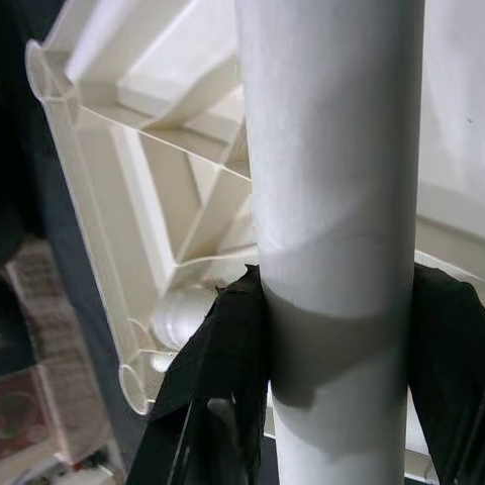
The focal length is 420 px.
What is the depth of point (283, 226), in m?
0.075
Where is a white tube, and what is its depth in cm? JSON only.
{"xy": [331, 66], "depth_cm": 6.5}
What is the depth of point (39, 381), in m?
0.880
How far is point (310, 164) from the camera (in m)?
0.070
